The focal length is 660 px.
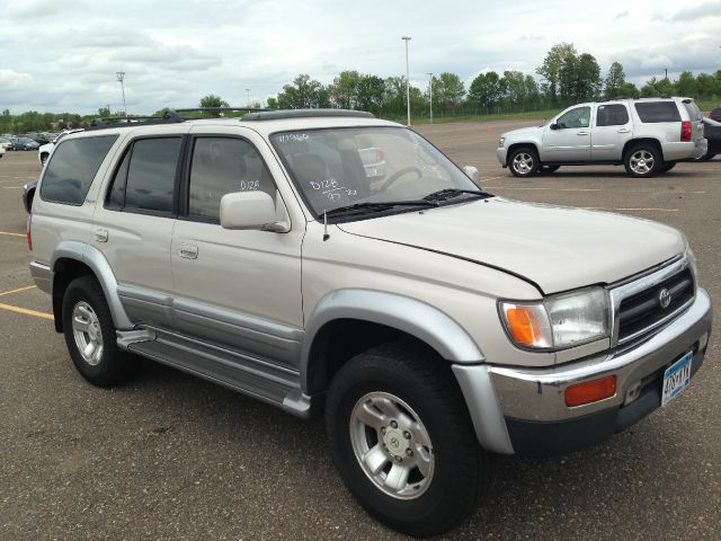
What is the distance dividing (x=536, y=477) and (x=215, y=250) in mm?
2000

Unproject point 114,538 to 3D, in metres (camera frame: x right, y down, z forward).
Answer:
(-1.09, 1.19, 2.91)

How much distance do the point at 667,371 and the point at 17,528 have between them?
9.76 ft

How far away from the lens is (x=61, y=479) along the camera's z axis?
343 cm

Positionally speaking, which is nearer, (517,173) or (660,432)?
(660,432)

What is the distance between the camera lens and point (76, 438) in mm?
3879

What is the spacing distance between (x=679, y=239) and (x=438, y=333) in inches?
59.4

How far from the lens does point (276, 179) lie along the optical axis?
3275mm

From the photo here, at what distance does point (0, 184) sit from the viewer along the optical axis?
23469 mm

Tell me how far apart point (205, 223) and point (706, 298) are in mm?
2618

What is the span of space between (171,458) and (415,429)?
159cm

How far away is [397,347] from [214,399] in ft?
6.69

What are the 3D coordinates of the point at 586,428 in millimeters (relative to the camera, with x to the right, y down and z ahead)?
(841, 589, 2443)

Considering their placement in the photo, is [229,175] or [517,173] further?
[517,173]

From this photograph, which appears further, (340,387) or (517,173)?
(517,173)

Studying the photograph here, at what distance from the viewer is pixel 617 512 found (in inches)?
114

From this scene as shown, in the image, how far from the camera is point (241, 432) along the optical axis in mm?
3867

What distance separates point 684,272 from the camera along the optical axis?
3.10 metres

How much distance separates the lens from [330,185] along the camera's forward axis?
3.37 meters

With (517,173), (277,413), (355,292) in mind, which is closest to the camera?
(355,292)

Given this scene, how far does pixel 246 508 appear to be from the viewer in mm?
3082

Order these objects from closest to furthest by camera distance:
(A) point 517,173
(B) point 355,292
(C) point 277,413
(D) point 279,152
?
(B) point 355,292 → (D) point 279,152 → (C) point 277,413 → (A) point 517,173

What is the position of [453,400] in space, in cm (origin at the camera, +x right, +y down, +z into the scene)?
(36, 51, 256)
